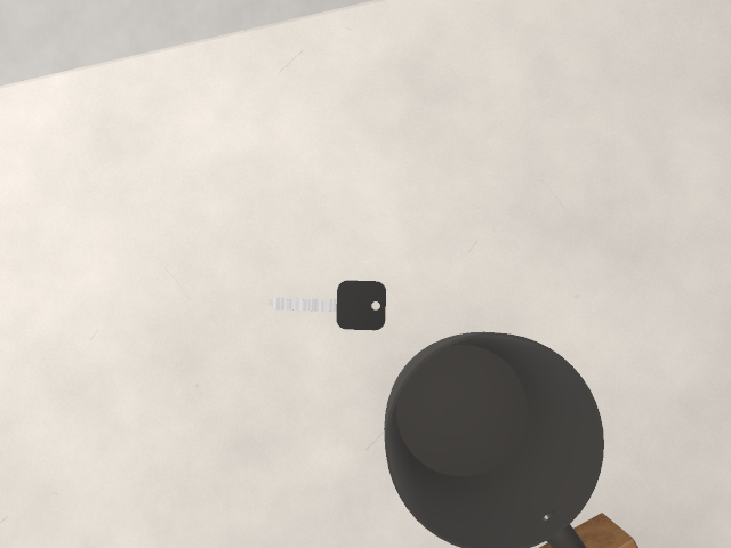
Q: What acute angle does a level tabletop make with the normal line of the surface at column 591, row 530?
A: 0 degrees.
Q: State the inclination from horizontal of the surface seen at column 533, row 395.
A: 82 degrees.
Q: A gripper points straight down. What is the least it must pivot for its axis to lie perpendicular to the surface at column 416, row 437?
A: 0 degrees.
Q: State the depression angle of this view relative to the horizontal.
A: 87 degrees.
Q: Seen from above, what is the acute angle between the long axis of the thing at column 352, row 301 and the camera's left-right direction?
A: 2 degrees.
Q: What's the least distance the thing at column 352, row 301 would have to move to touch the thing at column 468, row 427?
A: 2.1 cm.
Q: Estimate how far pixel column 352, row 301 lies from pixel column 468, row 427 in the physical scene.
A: 7.8 cm.
